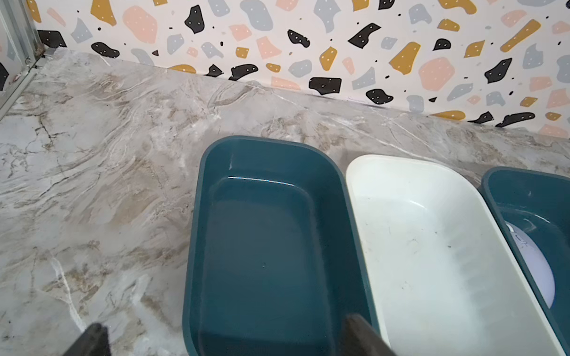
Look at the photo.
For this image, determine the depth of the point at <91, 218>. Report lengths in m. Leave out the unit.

0.329

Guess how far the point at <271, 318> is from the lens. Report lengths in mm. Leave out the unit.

331

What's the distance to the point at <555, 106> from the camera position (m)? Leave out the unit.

0.634

